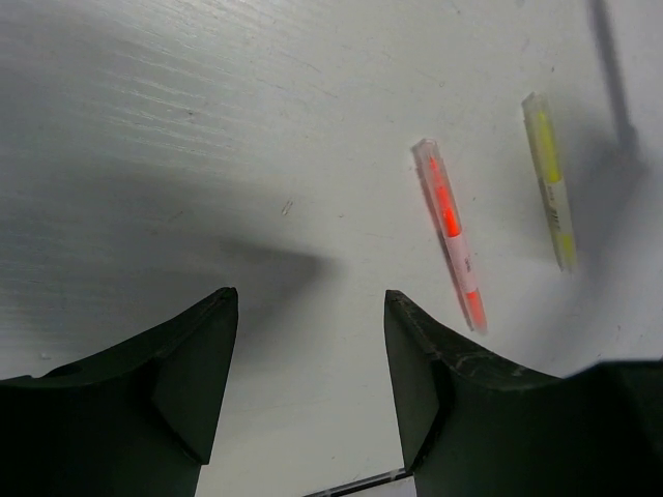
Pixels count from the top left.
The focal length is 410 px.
The separation between the fingertips and the pink-orange pen at (452, 233) measures 3.7 inches.
